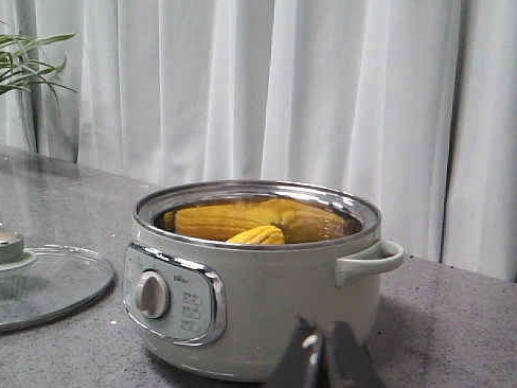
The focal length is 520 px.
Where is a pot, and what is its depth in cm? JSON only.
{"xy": [215, 306], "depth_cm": 40.8}
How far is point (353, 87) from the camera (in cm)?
84.6
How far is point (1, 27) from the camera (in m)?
1.326
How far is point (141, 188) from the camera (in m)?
1.107
